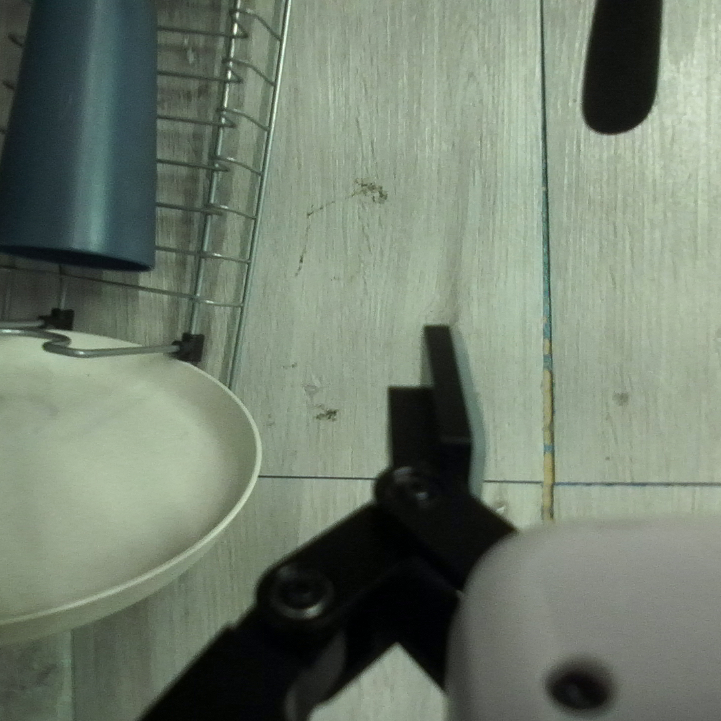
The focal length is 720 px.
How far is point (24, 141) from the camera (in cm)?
36.7
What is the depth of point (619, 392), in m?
0.417
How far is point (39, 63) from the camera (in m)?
0.373
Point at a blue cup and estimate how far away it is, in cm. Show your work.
Pixel: (78, 147)
Endpoints: (7, 133), (156, 136)
Size in the image = √((156 - 7)² + (136 - 133)²) = 149 px
Actual size ≈ 7.4 cm
Depth = focal length · actual size / size in the image = 720 · 7.4 / 149 = 35.8 cm
